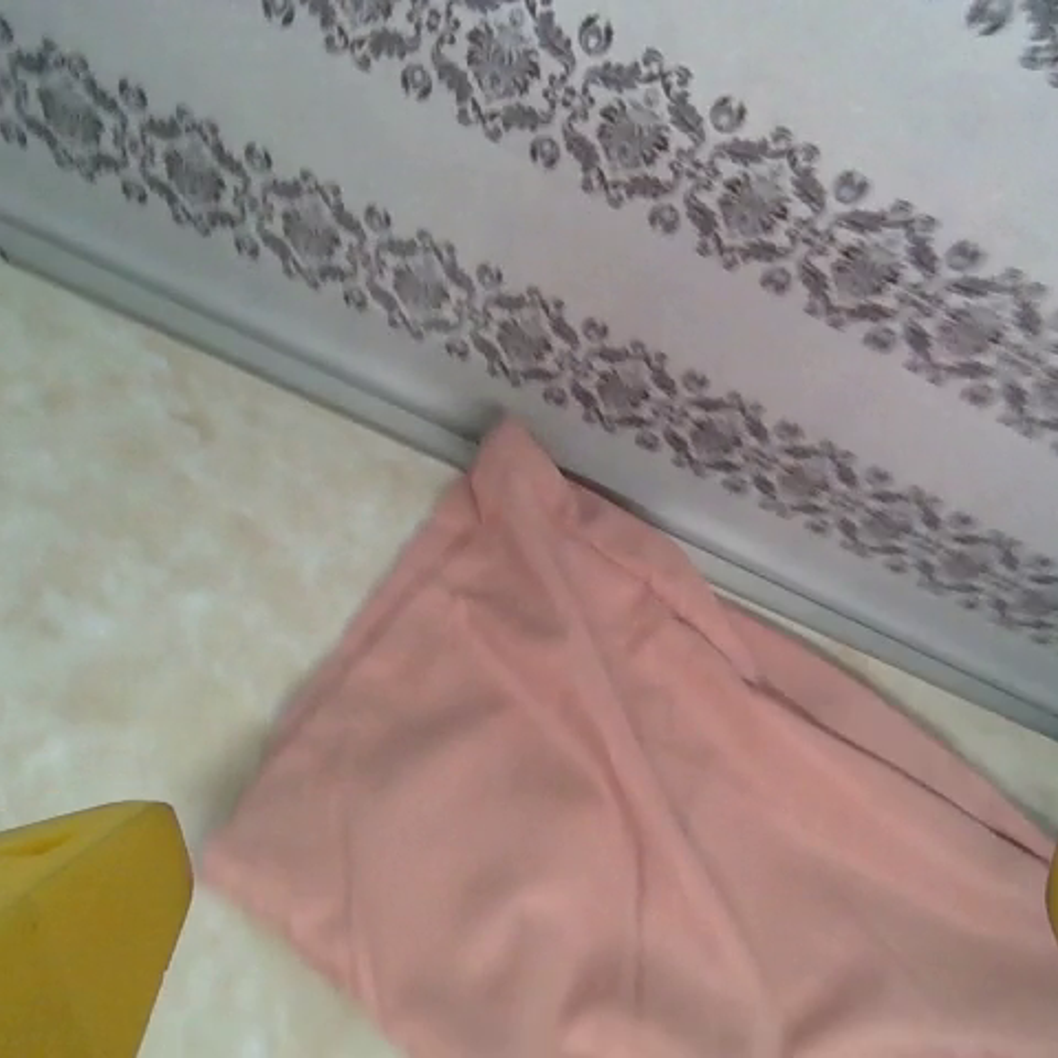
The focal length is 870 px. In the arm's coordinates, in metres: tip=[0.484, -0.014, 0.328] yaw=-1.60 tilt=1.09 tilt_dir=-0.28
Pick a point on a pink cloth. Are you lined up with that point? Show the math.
Pink cloth: pixel (569, 814)
Spot straight below the gripper: (258, 1021)
Offset right in the image: about 0.123 m
Offset up in the image: about 0.095 m
Image right, in the arm's axes = (cos(yaw), sin(yaw)) = (cos(-1.60), sin(-1.60)) = (-0.029, -1.000)
Image up, in the arm's axes = (-sin(yaw), cos(yaw)) = (1.000, -0.029)
Move = offset right * image right + offset up * image up = 0.123 * (-0.029, -1.000) + 0.095 * (1.000, -0.029) = (0.091, -0.126) m
Goal = tip + move = (0.484, -0.014) + (0.091, -0.126) = (0.575, -0.140) m
Length of the move = sqrt(0.091^2 + (-0.126)^2) = 0.155 m
Lined up (within 0.02 m)? 0.155 >= 0.02, so no
